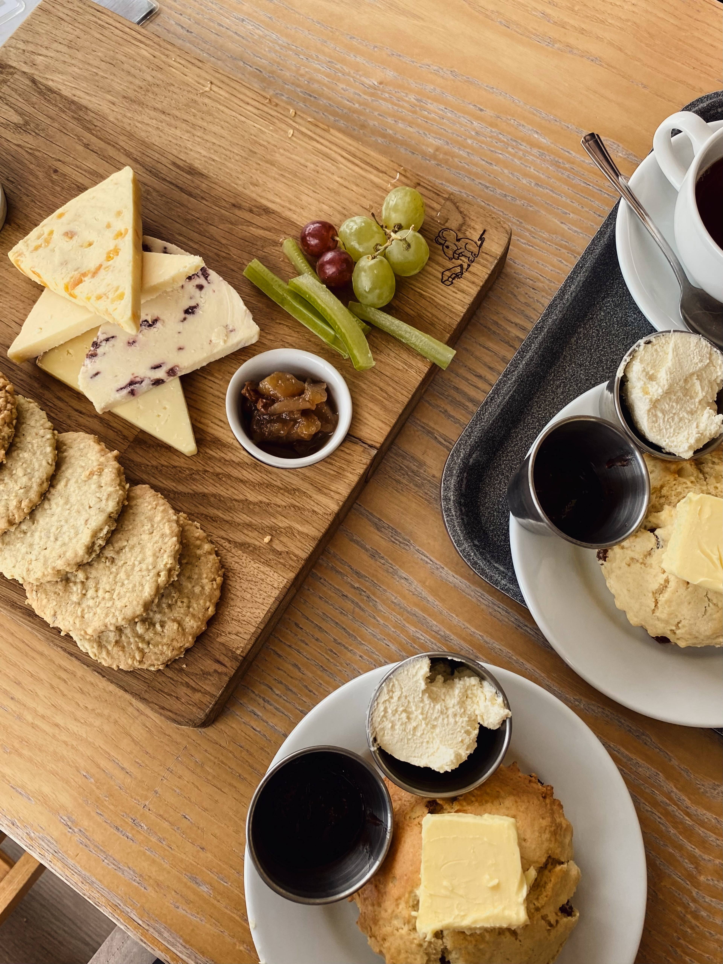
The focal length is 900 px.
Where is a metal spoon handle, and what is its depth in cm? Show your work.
Location: (632, 200)
Edge pixels: (586, 135), (686, 283)
Apparent span = √((686 - 586)² + (283 - 135)²) = 179 px
Actual span ≈ 8.1 cm
Depth = focal length · actual span / apparent span = 900 · 8.1 / 179 = 40.7 cm
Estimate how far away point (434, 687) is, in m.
0.360
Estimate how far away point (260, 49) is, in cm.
46.6
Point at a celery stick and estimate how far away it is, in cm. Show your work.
Location: (406, 334)
Edge pixels: (349, 303), (451, 360)
Apparent span = √((451 - 349)² + (360 - 303)²) = 117 px
Actual span ≈ 5.4 cm
Depth = focal length · actual span / apparent span = 900 · 5.4 / 117 = 41.5 cm
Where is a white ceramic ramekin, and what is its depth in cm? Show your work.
Location: (298, 369)
Edge pixels: (229, 385), (351, 414)
Apparent span = √((351 - 229)² + (414 - 385)²) = 125 px
Actual span ≈ 5.7 cm
Depth = focal length · actual span / apparent span = 900 · 5.7 / 125 = 41.0 cm
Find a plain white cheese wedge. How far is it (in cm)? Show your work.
Location: (81, 319)
Edge pixels: (8, 350), (200, 257)
Apparent span = √((200 - 8)² + (350 - 257)²) = 213 px
Actual span ≈ 9.9 cm
Depth = focal length · actual span / apparent span = 900 · 9.9 / 213 = 41.8 cm
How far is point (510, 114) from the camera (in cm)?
45.7
